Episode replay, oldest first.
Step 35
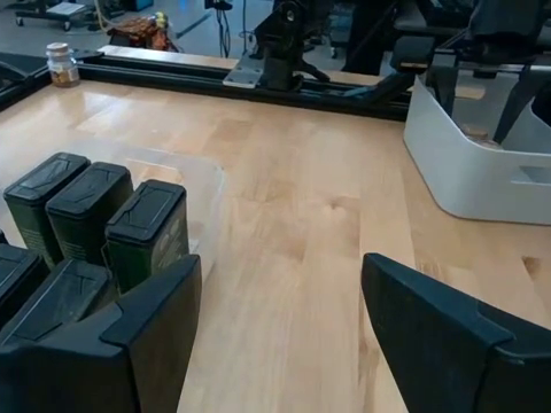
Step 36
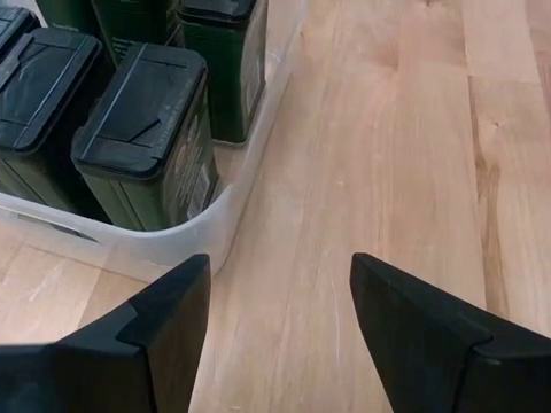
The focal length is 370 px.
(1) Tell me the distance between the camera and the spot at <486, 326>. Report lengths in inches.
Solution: 2.6 inches.
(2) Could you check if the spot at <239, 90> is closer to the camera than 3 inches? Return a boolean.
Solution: False
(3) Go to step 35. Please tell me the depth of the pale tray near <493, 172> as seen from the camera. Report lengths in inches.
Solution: 13.5 inches.
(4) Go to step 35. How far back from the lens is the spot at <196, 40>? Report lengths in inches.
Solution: 130.3 inches.
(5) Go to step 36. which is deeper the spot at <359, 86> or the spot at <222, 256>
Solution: The spot at <359, 86>.
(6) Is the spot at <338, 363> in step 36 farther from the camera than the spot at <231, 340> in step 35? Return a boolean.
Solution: False
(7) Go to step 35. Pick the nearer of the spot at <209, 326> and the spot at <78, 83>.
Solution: The spot at <209, 326>.
